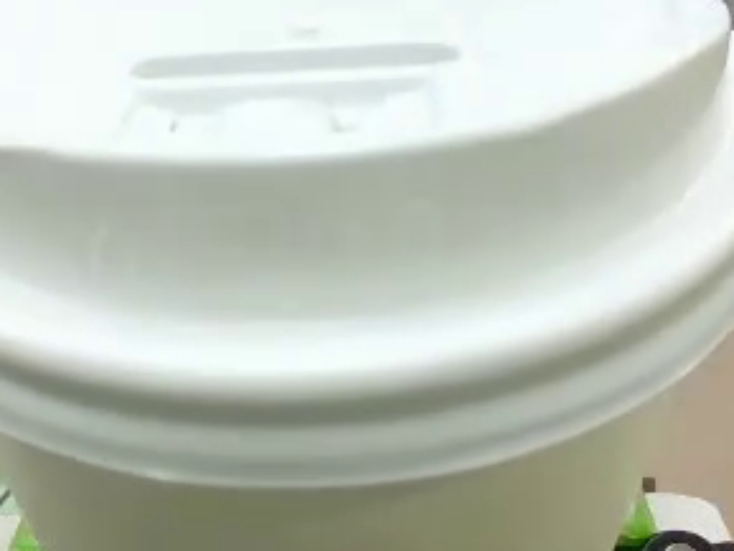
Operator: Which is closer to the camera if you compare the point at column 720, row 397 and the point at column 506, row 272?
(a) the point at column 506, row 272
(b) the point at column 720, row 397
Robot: (a)
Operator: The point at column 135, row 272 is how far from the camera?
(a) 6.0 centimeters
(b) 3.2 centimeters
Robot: (a)
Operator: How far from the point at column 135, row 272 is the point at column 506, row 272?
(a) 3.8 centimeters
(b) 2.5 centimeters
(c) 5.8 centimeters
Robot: (b)
